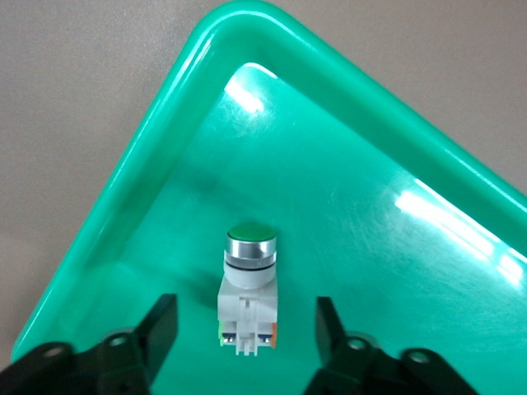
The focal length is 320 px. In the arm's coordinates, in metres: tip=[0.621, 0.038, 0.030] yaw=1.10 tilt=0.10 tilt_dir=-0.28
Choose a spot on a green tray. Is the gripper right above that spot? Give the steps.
Green tray: pixel (264, 129)
Going straight down, the gripper lands at: (246, 321)
Error right in the picture: about 0.012 m
Error up in the picture: about 0.097 m
Picture right, in the arm's axes = (cos(yaw), sin(yaw)) = (cos(1.10), sin(1.10)) = (0.454, 0.891)
Picture up, in the arm's axes = (-sin(yaw), cos(yaw)) = (-0.891, 0.454)
Move = error right * picture right + error up * picture up = 0.012 * (0.454, 0.891) + 0.097 * (-0.891, 0.454) = (-0.081, 0.055) m
New position = tip + move = (0.621, 0.038) + (-0.081, 0.055) = (0.540, 0.093) m
Length of the move = sqrt((-0.081)^2 + 0.055^2) = 0.098 m
Lined up (within 0.02 m)? 0.098 >= 0.02, so no
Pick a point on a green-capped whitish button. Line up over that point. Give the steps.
Green-capped whitish button: pixel (248, 232)
Going straight down, the gripper lands at: (246, 321)
Error right in the picture: about 0.003 m
Error up in the picture: about 0.043 m
Picture right, in the arm's axes = (cos(yaw), sin(yaw)) = (cos(1.10), sin(1.10)) = (0.454, 0.891)
Picture up, in the arm's axes = (-sin(yaw), cos(yaw)) = (-0.891, 0.454)
Move = error right * picture right + error up * picture up = 0.003 * (0.454, 0.891) + 0.043 * (-0.891, 0.454) = (-0.037, 0.022) m
New position = tip + move = (0.621, 0.038) + (-0.037, 0.022) = (0.584, 0.060) m
Length of the move = sqrt((-0.037)^2 + 0.022^2) = 0.043 m
Already lined up (within 0.02 m)? 0.043 >= 0.02, so no
